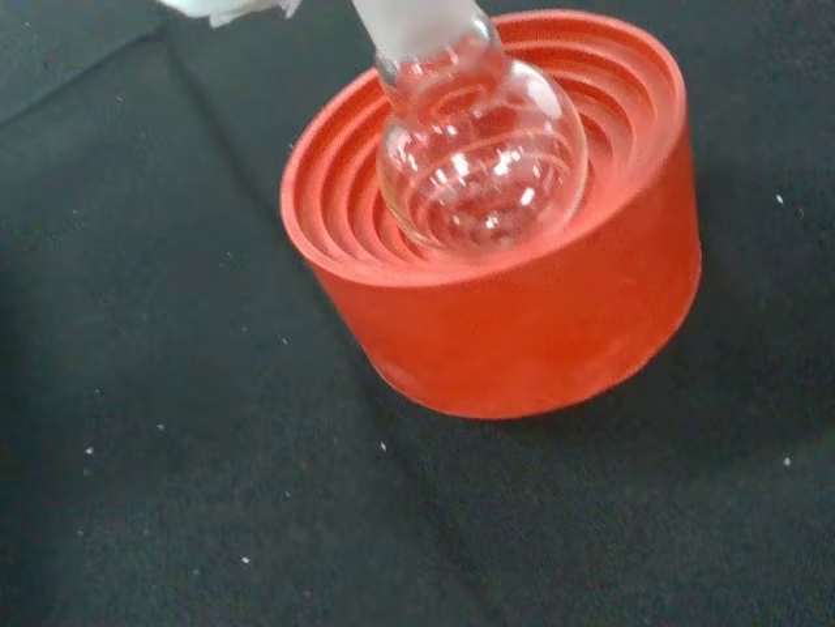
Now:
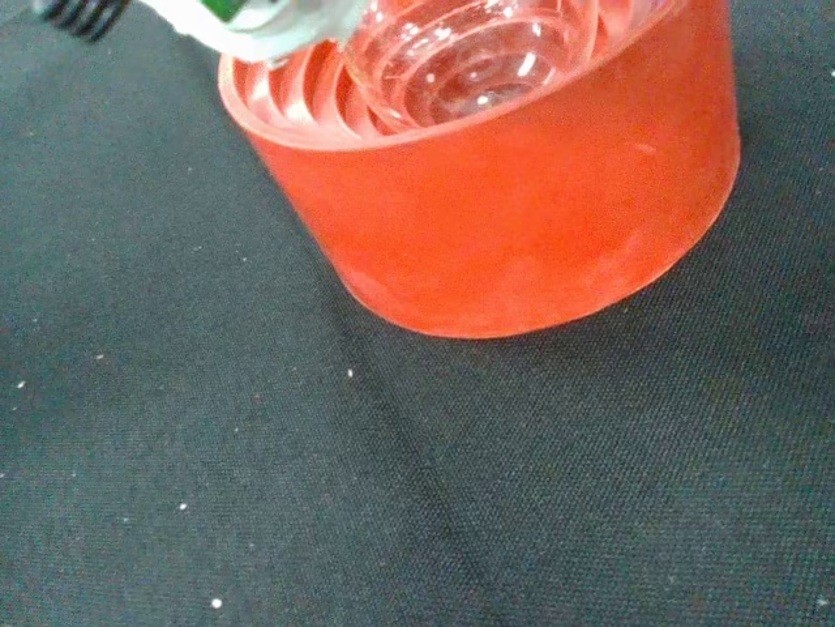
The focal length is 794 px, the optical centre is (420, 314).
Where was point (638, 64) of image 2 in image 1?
[618, 223]
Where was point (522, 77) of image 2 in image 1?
[524, 205]
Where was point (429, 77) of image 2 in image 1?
[448, 204]
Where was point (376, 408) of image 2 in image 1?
[407, 477]
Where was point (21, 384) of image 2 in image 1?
[89, 450]
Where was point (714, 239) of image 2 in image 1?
[679, 340]
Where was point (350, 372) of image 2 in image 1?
[383, 446]
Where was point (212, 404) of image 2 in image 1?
[264, 471]
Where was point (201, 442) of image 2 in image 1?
[257, 504]
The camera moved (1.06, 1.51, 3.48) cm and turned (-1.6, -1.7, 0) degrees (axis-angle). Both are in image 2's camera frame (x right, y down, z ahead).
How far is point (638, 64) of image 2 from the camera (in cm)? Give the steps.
Same point in image 1: (618, 223)
Lens distortion: small
Corrected for the turn = (618, 223) rotated by (1.6, 1.7, 0) degrees = (644, 200)
Parallax in y = 200 - 64 = 136 px
Pixels from centre = 200 - 314 = -114 px
Depth = (focal length * move down - pixels from centre * move ahead) / parallax = (794 * 1.51 - (-114) * 3.48) / 136 = (1198.94 - (-396.72)) / 136 = 1595.66 / 136 = 11.7 cm
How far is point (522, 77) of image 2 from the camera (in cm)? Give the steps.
Same point in image 1: (524, 205)
Lens distortion: small
Corrected for the turn = (524, 205) rotated by (1.6, 1.7, 0) degrees = (549, 182)
Parallax in y = 182 - 77 = 105 px
Pixels from centre = 182 - 314 = -132 px
Depth = (focal length * move down - pixels from centre * move ahead) / parallax = (794 * 1.51 - (-132) * 3.48) / 105 = (1198.94 - (-459.36)) / 105 = 1658.3 / 105 = 15.8 cm
